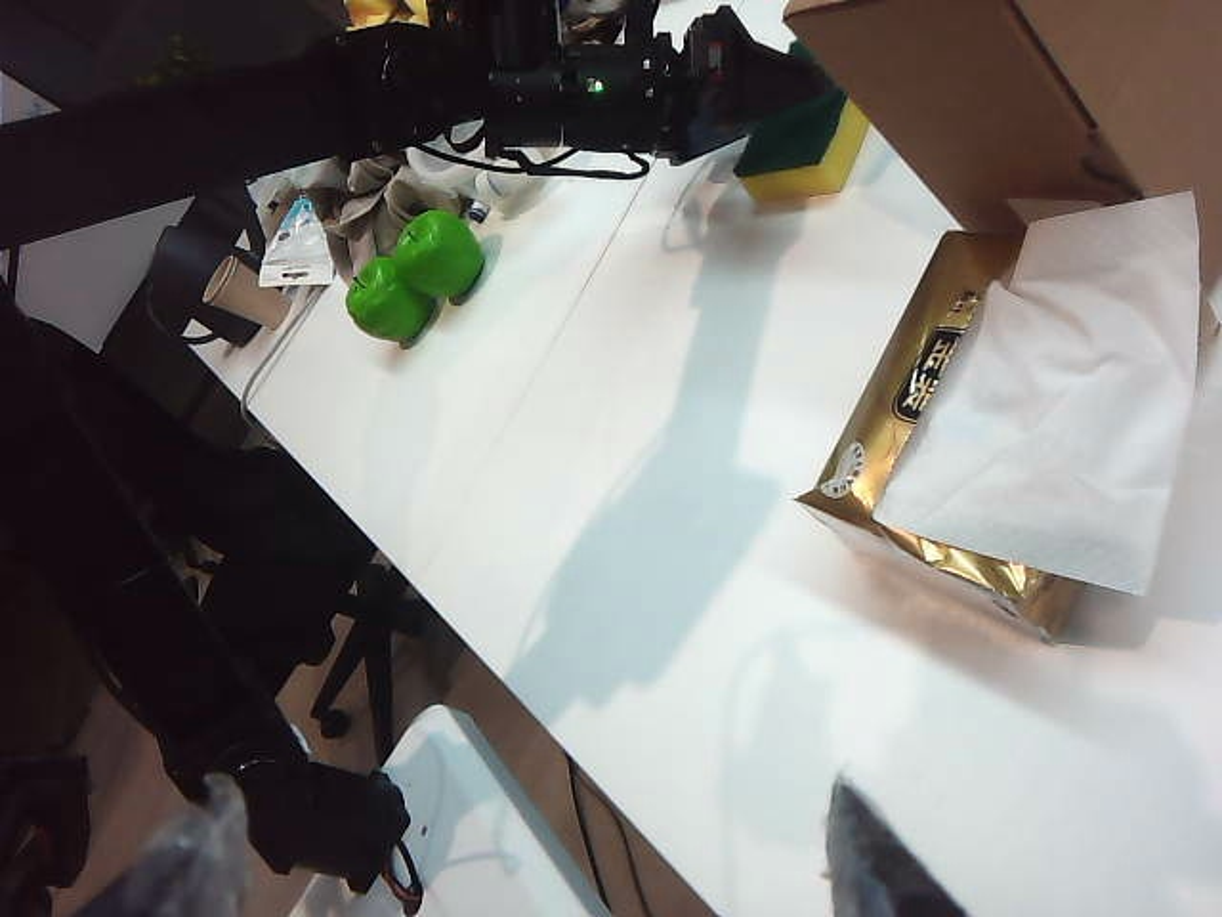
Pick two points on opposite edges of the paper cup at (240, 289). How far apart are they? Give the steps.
Real span ≈ 11.7 cm
Endpoints: (212, 275), (287, 313)
Apparent span = √((287 − 212)² + (313 − 275)²) = 84 px
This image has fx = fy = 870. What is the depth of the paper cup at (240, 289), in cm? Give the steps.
Distance = focal length × real span ÷ apparent span = 870 × 11.7 ÷ 84 = 121.2 cm
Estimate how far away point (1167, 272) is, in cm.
28.4
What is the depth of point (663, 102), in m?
0.51
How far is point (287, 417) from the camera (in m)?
1.08
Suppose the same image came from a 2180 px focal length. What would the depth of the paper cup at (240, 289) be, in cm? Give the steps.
Distance = focal length × real span ÷ apparent span = 2180 × 11.7 ÷ 84 = 303.6 cm
